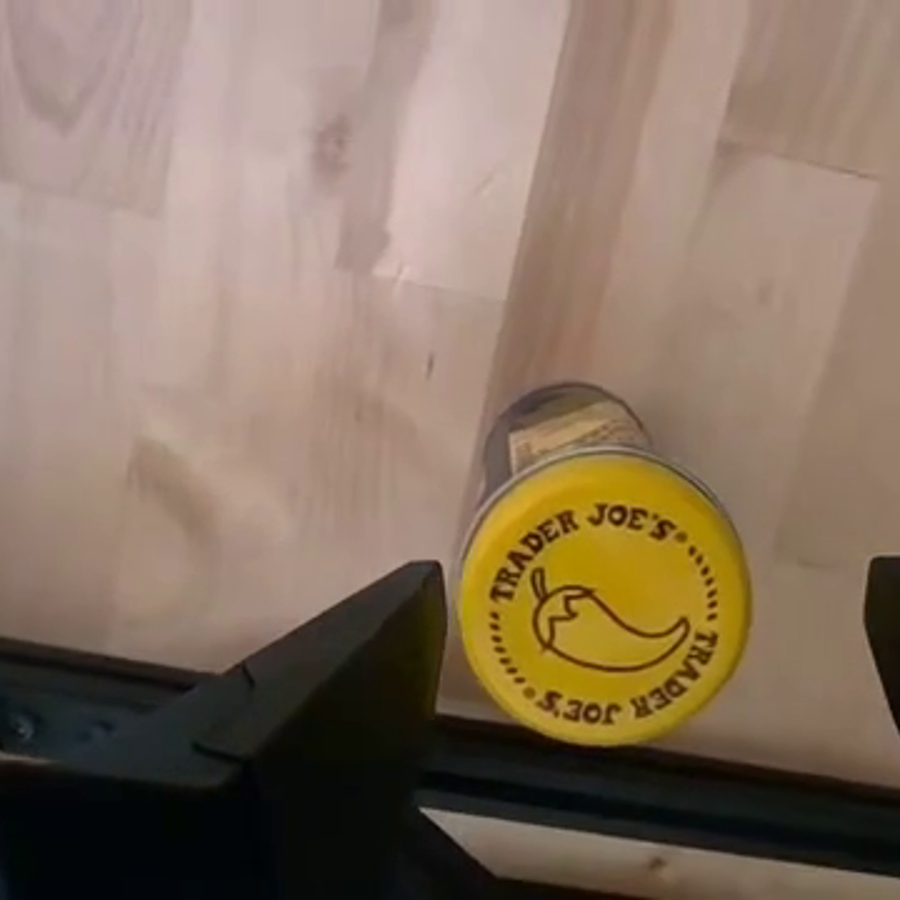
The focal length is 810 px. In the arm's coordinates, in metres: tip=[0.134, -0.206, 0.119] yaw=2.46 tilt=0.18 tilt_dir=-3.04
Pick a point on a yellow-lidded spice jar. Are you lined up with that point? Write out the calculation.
Yellow-lidded spice jar: at (598, 596)
Going straight down, the gripper lands at: (617, 549)
Gap right in the image ≈ -0.003 m
Gap up in the image ≈ -0.008 m
Image right, in the arm's axes = (cos(yaw), sin(yaw)) = (cos(2.46), sin(2.46)) = (-0.777, 0.630)
Image up, in the arm's axes = (-sin(yaw), cos(yaw)) = (-0.630, -0.777)
Move = gap right · image right + gap up · image up = -0.003 · (-0.777, 0.630) + (-0.008) · (-0.630, -0.777) = (0.007, 0.004) m
Goal = tip + move = (0.134, -0.206) + (0.007, 0.004) = (0.141, -0.202) m
Distance to move = √(0.007² + 0.004²) = 0.008 m
Lined up (within 0.02 m)? 0.008 < 0.02, so yes
